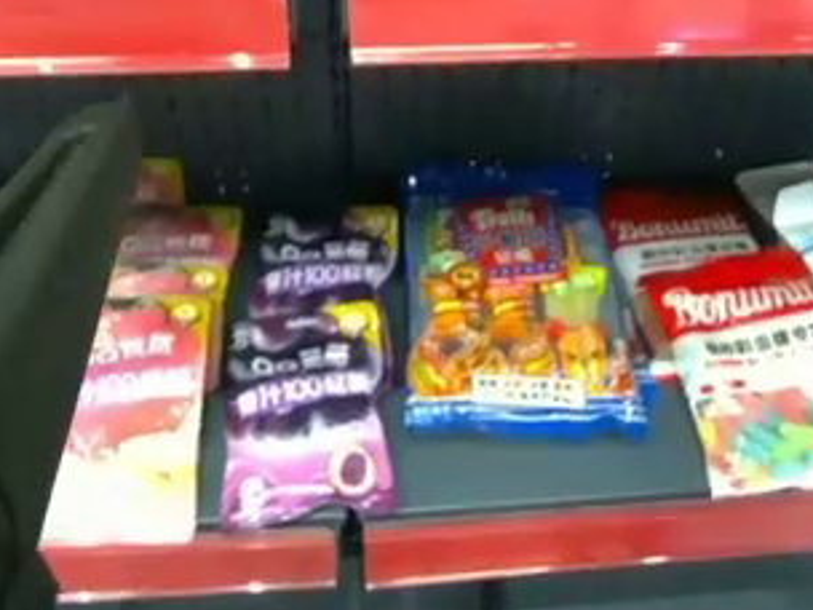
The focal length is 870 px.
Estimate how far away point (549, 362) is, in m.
0.595
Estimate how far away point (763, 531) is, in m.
0.577
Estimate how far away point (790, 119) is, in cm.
74.6
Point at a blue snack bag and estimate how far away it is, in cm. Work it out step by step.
Position in the image: (522, 354)
Opposite edges: (413, 300), (621, 300)
Size in the image = 621 − 413 = 208 px
Actual size ≈ 15.3 cm
Distance from the camera = focal length × actual size ÷ size in the image = 870 × 15.3 ÷ 208 = 64.0 cm
